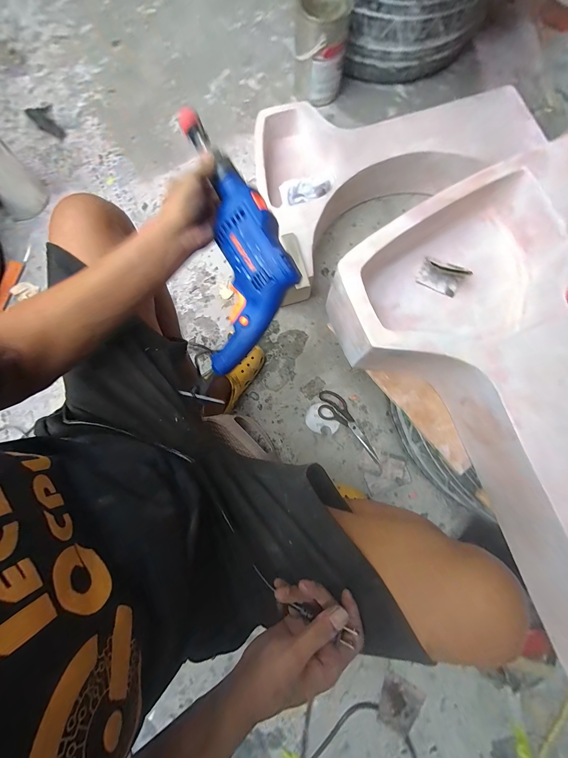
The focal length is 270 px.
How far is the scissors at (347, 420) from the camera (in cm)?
75.2
